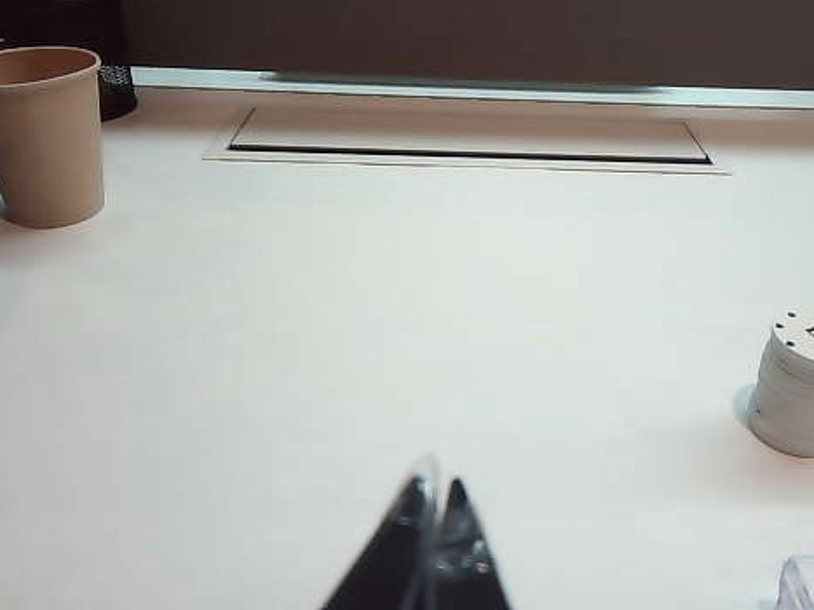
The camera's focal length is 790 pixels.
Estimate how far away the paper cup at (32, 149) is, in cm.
48.7
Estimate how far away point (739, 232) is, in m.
0.520
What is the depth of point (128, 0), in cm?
66.6
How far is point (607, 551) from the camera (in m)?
0.290
